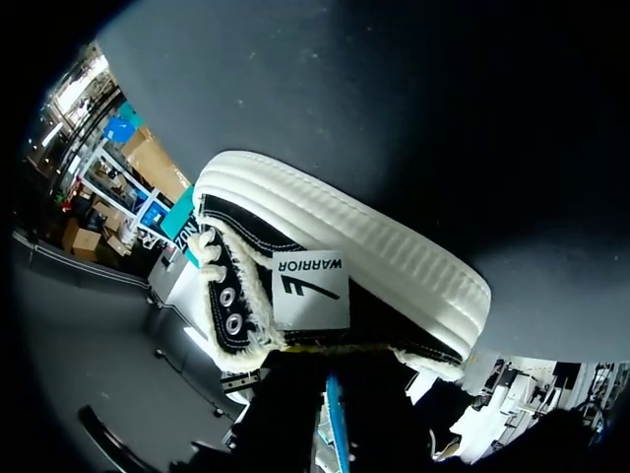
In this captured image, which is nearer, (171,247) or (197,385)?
(197,385)

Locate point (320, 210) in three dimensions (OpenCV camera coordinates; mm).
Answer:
(-4, -20, 101)

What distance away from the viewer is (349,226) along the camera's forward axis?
0.321ft

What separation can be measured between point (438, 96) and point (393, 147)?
25 millimetres

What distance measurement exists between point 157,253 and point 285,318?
410.6 cm

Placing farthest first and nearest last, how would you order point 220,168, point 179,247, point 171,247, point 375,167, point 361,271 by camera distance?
1. point 171,247
2. point 179,247
3. point 220,168
4. point 361,271
5. point 375,167

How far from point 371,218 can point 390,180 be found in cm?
2.8

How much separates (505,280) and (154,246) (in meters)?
4.04

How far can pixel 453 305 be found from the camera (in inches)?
3.05

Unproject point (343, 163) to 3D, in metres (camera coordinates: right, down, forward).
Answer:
(0.006, -0.036, 0.079)

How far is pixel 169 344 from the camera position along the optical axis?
2541mm

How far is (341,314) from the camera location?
9.0cm

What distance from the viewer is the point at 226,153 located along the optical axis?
121 millimetres

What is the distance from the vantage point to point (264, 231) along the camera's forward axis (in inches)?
4.22

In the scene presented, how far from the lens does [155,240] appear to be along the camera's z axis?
242.7cm

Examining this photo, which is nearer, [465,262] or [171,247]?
[465,262]

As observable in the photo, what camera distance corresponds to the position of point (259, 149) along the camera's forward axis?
108 mm

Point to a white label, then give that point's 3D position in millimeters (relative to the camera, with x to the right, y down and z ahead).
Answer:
(309, 288), at (-8, 17, 92)
